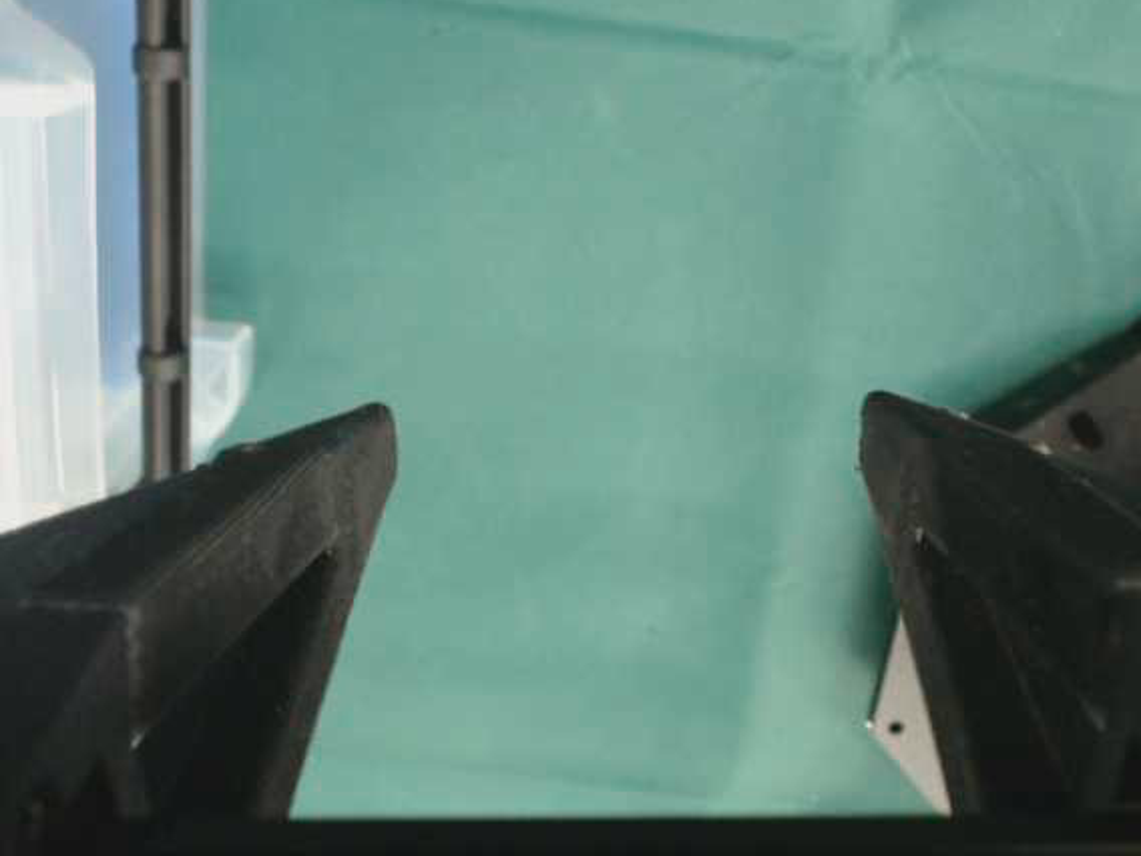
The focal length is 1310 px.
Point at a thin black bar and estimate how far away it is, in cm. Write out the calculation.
Position in the image: (163, 195)
Endpoints: (139, 185), (191, 185)
Apparent size = 191 − 139 = 52 px
Physical size ≈ 1.0 cm
Distance from the camera = focal length × physical size ÷ apparent size = 1310 × 1.0 ÷ 52 = 25.2 cm
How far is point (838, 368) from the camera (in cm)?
36.7
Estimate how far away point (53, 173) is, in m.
0.187
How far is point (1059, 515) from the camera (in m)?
0.106
